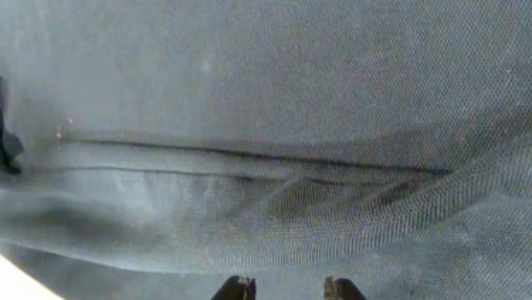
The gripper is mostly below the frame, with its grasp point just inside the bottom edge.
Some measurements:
Q1. Operator here: in the gripper camera, should I jog up or down to aim at the black fabric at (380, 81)? Use a full sentence.
A1. In the gripper's camera frame, the direction toward the black fabric is up.

Q2. Where does the black fabric sit laterally compared with the fingertips? Use a full sentence.
A2. For the fingers to line up with the black fabric, the hand should shift 27 millimeters to the right.

Q3. With 40 millimeters more along my pointing direction, would I still be short of the black fabric?
A3. Yes.

